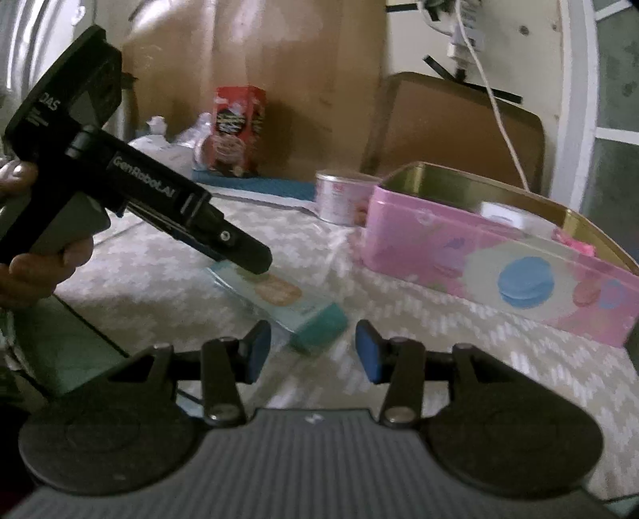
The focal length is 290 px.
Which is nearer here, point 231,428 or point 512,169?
point 231,428

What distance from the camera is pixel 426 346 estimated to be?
16.4cm

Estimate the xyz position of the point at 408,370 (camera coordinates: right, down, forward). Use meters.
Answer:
(0.026, 0.030, 0.072)

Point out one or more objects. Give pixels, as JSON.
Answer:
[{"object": "pineapple pack", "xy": [279, 298]}]

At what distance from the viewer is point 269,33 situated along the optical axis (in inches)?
20.03

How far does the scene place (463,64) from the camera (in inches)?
17.02

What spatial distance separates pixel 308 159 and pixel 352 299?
472 mm

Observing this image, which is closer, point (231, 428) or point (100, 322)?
point (231, 428)

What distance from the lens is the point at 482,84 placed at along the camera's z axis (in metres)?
0.44

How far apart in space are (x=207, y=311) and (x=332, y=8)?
2.051ft

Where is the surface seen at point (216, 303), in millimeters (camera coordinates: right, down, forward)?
(-64, 31, 189)

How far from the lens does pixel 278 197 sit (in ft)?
1.40

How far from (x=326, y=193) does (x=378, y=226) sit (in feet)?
0.39

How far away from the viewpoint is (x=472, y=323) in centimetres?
18.3

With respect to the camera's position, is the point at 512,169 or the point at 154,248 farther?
the point at 512,169

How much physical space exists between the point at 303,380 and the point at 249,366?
61 mm

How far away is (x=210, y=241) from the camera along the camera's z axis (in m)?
0.14

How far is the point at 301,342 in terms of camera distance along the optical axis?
156mm
